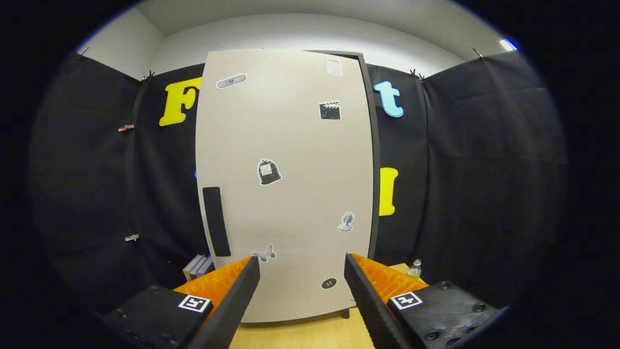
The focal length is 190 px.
Question: What depth does the camera see the spot at (177, 97) at?
Answer: 24.8 inches

Question: the depth at the spot at (431, 241)?
Answer: 30.7 inches

Question: How far is the spot at (151, 129) from where the picture was taken?
Answer: 24.2 inches

Question: Distance of the spot at (445, 119) from the lens?
Answer: 28.6 inches

Question: How far into the scene is the spot at (412, 145), counting from the camera?
Answer: 31.9 inches

Question: If you measured from the camera, would the spot at (400, 217) or the spot at (173, 187) be closer?
Answer: The spot at (173, 187)

